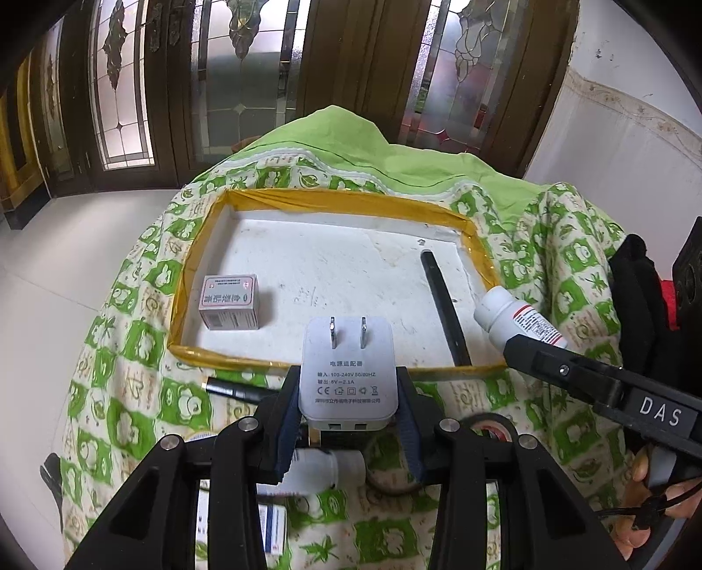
how far is the black bar at (444, 305) from the white charger plug at (347, 375) in real life
Report lengths in inches. Just the number. 7
closest to cam between the white charger plug and the black bar at (444, 305)? white charger plug
is the white charger plug thinner than 0.6 in across
(yes/no) No
